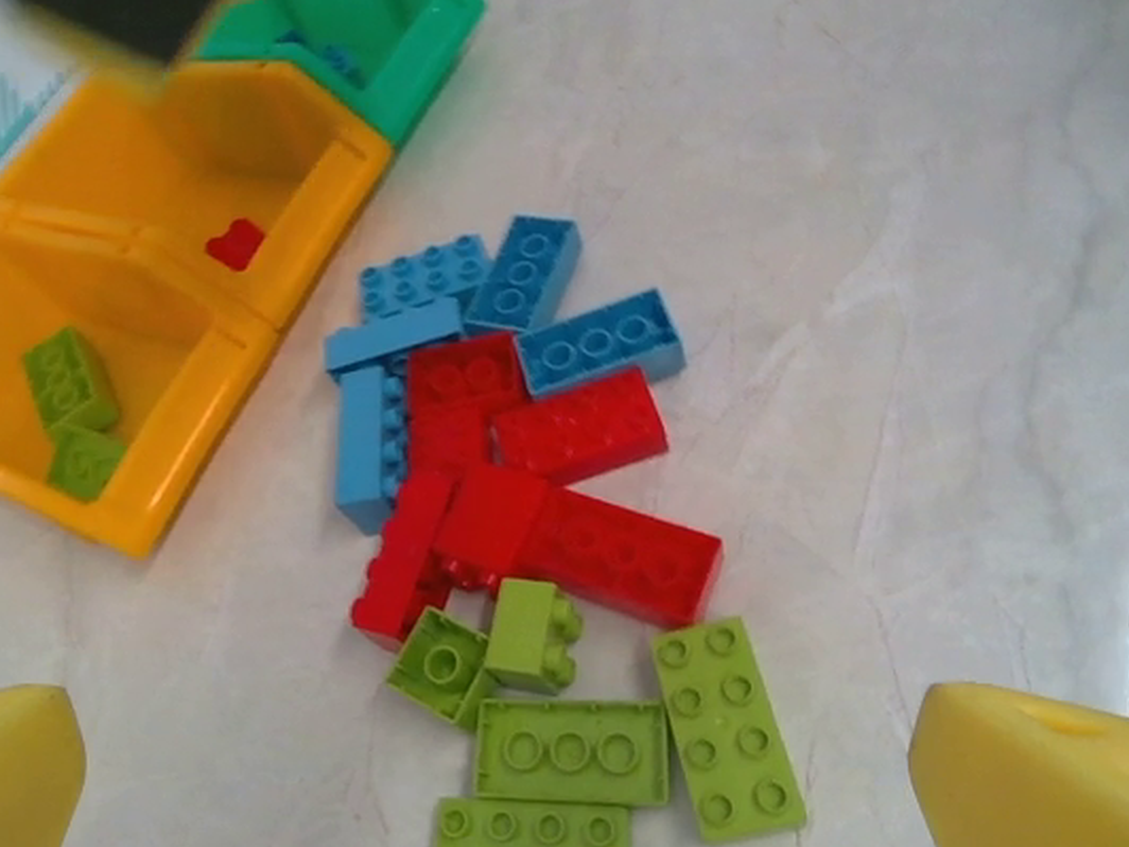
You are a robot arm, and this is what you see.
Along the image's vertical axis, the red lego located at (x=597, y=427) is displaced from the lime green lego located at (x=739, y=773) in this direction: up.
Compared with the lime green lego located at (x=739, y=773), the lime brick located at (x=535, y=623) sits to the left in the photo.
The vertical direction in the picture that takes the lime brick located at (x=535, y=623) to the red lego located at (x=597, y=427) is up.
